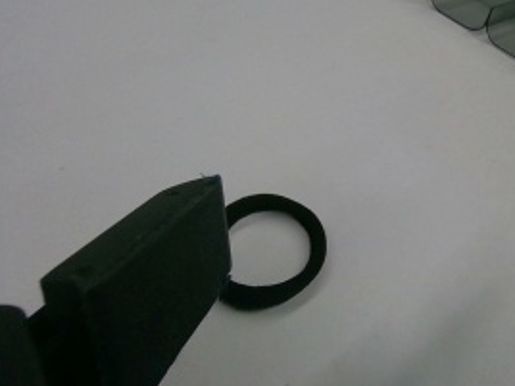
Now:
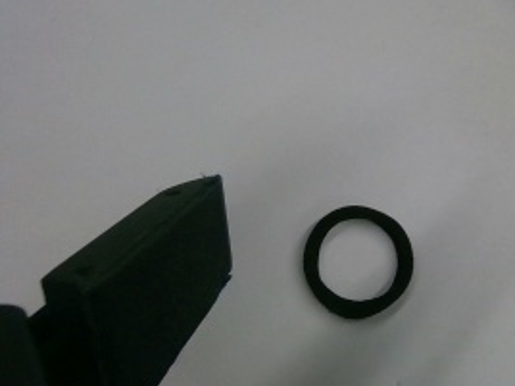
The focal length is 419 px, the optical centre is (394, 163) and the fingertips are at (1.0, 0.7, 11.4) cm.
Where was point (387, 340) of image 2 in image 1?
[282, 338]
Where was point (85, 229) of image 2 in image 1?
out of view
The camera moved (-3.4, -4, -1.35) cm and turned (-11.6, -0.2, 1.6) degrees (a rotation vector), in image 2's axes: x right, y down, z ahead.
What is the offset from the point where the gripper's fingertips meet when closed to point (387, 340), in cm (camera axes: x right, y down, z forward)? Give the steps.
Same point in image 1: (282, 338)
Lens distortion: small
Without the rotation = (282, 338) rotated by (11.6, 0.2, -1.6) degrees = (294, 248)
Disparity in x = 294 - 387 = -93 px
Pixels from centre = 294 - 394 = -100 px
Depth = (focal length * move right - pixels from centre * move ahead) / disparity = (419 * (-3.4) - (-100) * (-1.35)) / (-93) = (-1424.6 - 135) / (-93) = -1559.6 / (-93) = 16.8 cm
Right of the camera = (x - centre x) * depth / focal length = (387 - 394) * 16.8 / 419 = -0.3 cm
Down from the camera = (y - centre y) * depth / focal length = (340 - 163) * 16.8 / 419 = 7.1 cm
From the fingertips = (right, down, depth) - fingertips = (-0.3, 7.1, 16.8) - (1.0, 0.7, 11.4) = (-1.3, 6.4, 5.4) cm
Between the fingers? no
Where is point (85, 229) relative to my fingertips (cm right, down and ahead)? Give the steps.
Same point in image 1: out of view, so can't triangulate
Depth ≈ 16.6 cm
Right of the camera ≈ -12.4 cm
Down from the camera ≈ 2.6 cm
From the fingertips = (right, down, depth) - fingertips = (-12.4, 2.6, 16.6) - (1.0, 0.7, 11.4) = (-13.4, 1.9, 5.2) cm
Between the fingers? no
